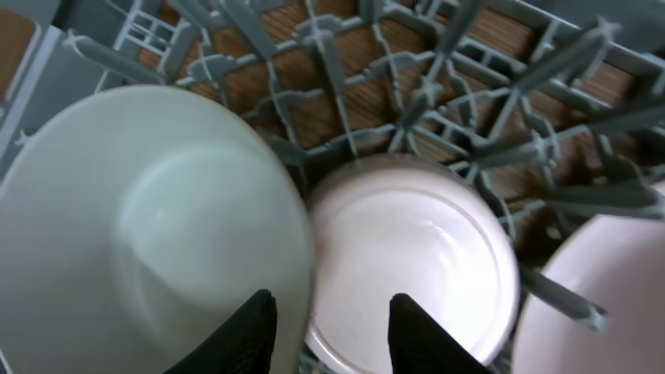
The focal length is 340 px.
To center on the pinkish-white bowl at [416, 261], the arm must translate right.
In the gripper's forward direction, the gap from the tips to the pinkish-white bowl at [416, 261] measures 4.3 cm.
